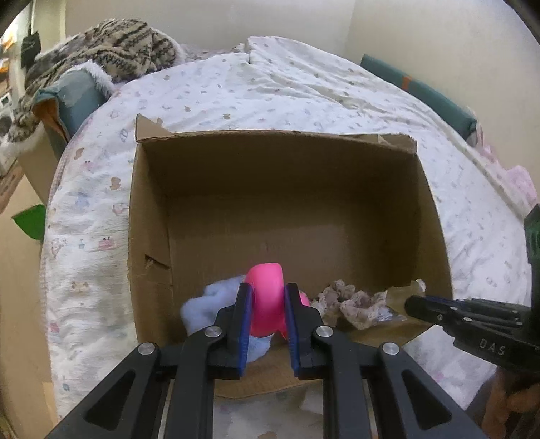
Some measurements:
> What's the depth to the surface at (249, 133)?
[A] 0.10 m
[B] 0.16 m
B
> What's the depth to the surface at (451, 230)?
[A] 0.65 m
[B] 0.33 m
B
> What's the depth to the surface at (314, 374)?
[A] 0.13 m
[B] 0.01 m
[C] 0.06 m
[D] 0.03 m
C
> What's the depth to the surface at (280, 58)?
[A] 0.45 m
[B] 0.97 m
B
> What's the depth to the surface at (99, 323)?
[A] 0.02 m
[B] 0.17 m
[C] 0.08 m
[D] 0.04 m
B
> What's the depth to the surface at (208, 68)?
[A] 0.18 m
[B] 0.69 m
[C] 1.32 m
[D] 0.36 m
B
